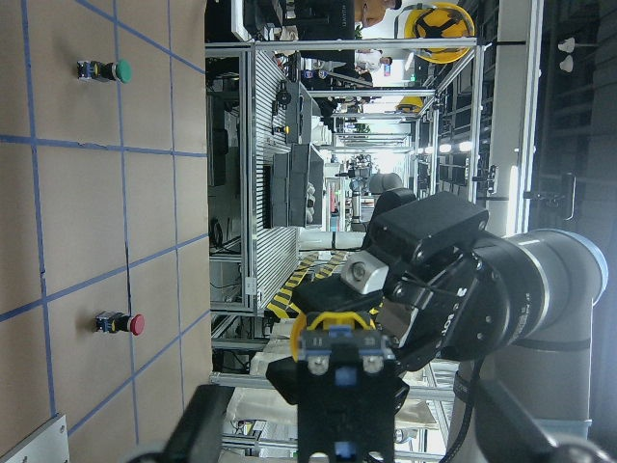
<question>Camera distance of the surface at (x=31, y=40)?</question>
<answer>64.1 cm</answer>
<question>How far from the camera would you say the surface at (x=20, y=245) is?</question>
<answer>63.6 cm</answer>
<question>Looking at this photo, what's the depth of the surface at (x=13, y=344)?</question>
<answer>62.7 cm</answer>
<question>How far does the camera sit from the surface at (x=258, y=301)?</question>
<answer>210.4 cm</answer>
